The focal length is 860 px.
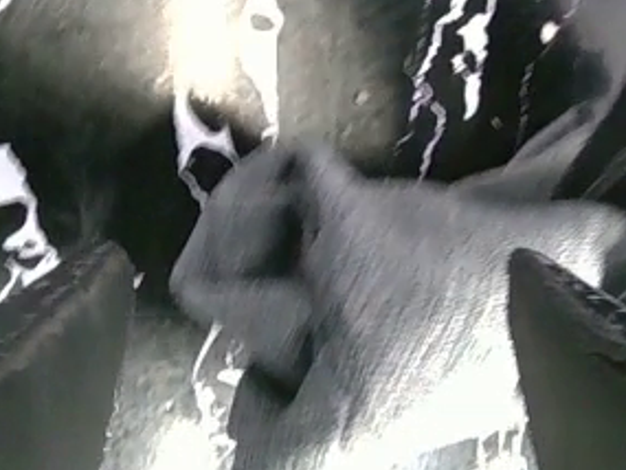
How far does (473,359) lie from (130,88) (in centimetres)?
8.7

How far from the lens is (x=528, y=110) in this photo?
23.5 cm

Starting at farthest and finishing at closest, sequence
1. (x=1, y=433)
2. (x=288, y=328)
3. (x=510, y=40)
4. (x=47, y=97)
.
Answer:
1. (x=510, y=40)
2. (x=288, y=328)
3. (x=47, y=97)
4. (x=1, y=433)

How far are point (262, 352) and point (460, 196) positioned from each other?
0.064 m

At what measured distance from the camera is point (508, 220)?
0.662 ft

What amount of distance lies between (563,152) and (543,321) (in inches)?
4.76

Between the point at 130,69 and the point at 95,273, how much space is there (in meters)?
0.044

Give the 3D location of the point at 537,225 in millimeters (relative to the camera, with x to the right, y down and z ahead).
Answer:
(54, -3, 204)

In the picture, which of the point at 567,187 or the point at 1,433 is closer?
the point at 1,433

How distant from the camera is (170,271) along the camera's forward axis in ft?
0.580

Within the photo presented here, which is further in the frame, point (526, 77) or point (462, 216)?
point (526, 77)

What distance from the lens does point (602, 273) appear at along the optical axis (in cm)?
21.0

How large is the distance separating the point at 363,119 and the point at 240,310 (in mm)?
52

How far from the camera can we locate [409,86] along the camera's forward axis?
0.202m

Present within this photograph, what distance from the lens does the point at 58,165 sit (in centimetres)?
15.2

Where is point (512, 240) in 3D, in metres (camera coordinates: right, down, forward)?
(0.046, 0.001, 0.196)

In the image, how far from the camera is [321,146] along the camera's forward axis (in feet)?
0.623

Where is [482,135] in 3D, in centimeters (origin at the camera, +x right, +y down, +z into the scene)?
(4.5, -2.7, 22.6)

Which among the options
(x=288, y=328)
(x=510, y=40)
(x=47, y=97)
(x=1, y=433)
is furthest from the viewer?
(x=510, y=40)

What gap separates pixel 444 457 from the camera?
27.1cm

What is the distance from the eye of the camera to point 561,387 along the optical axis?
0.380 feet
